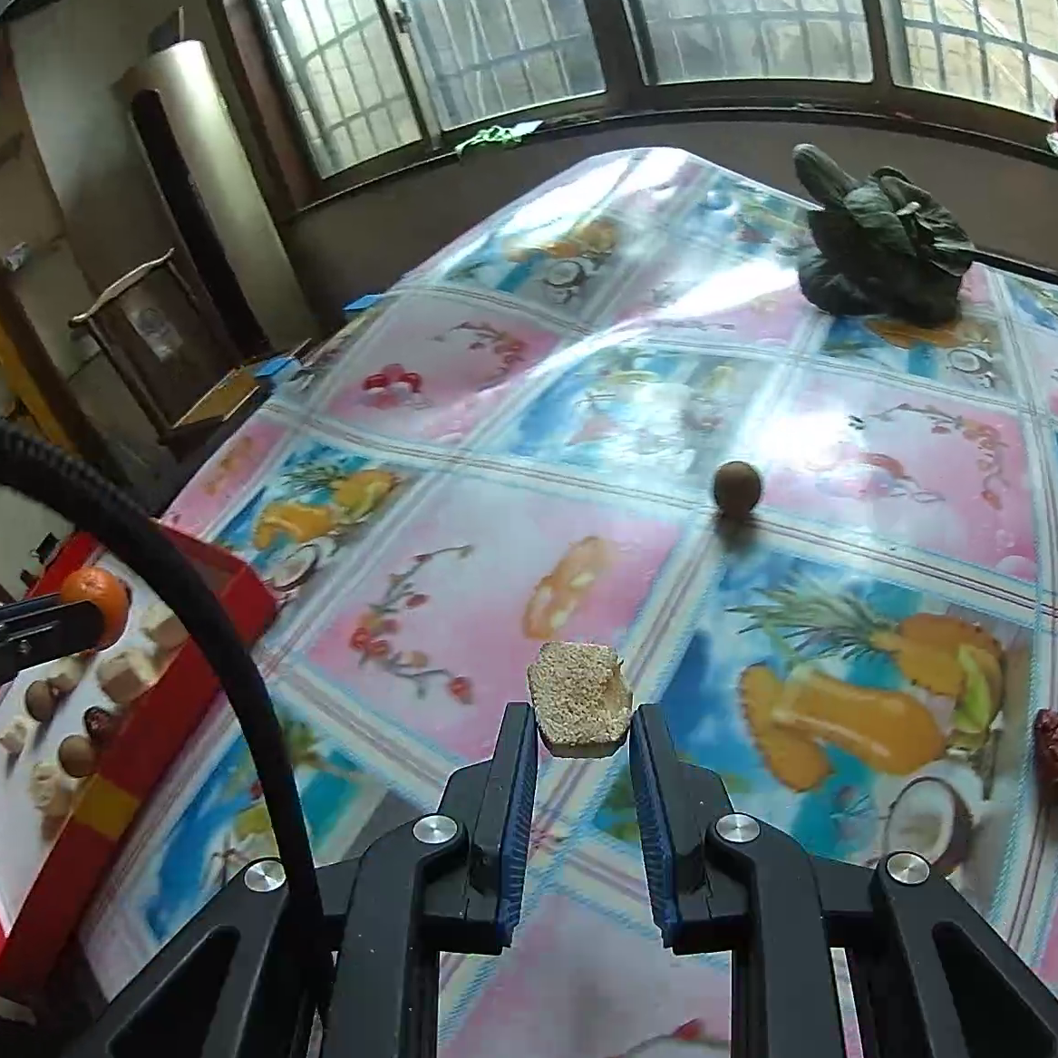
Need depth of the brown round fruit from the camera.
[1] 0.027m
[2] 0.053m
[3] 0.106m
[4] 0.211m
4
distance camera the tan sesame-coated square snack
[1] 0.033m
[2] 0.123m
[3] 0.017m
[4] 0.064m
2
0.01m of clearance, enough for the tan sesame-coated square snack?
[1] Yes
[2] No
2
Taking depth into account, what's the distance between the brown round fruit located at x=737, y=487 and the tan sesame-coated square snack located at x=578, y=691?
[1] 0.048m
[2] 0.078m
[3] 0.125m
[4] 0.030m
3
